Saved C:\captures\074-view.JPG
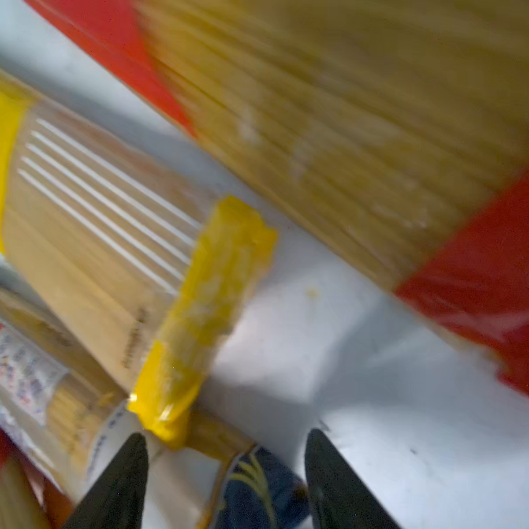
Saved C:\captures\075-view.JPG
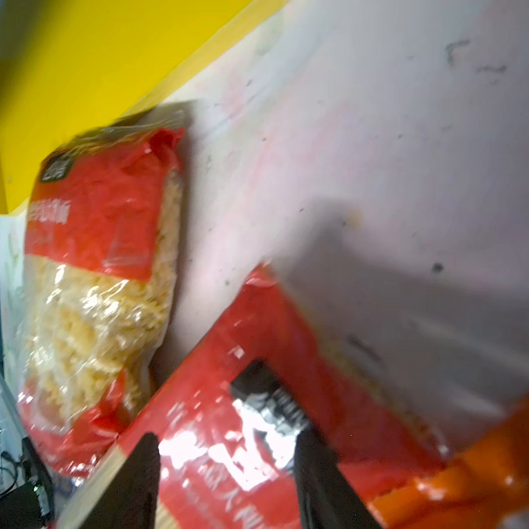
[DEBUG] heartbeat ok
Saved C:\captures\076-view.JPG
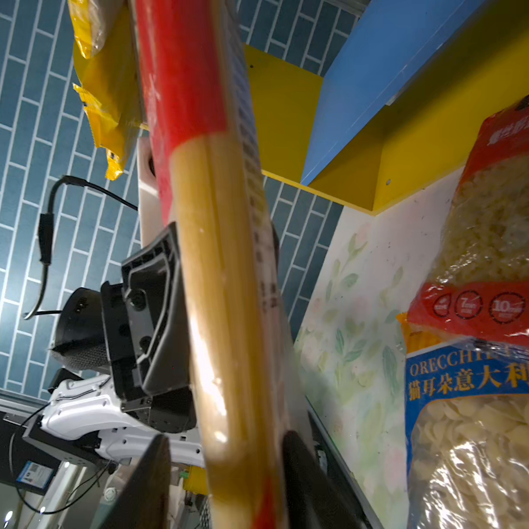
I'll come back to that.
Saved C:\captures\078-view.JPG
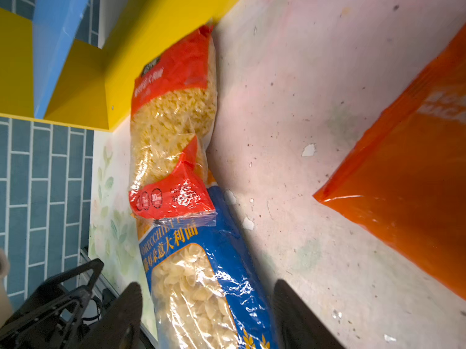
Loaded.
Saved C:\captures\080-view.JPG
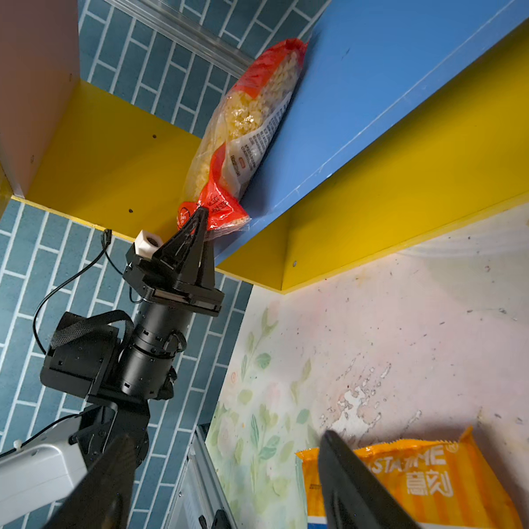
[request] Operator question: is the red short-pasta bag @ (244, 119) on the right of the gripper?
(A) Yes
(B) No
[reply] A
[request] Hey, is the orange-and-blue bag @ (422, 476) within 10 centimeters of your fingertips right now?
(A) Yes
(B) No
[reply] B
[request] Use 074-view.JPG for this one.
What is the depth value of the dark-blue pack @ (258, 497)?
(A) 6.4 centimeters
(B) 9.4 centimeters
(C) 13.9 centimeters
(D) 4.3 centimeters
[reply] B
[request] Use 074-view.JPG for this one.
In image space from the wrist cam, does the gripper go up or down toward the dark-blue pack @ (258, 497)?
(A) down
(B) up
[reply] A
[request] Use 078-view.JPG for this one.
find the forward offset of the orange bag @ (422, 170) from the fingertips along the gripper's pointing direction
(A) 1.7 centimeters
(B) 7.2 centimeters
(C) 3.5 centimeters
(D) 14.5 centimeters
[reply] C
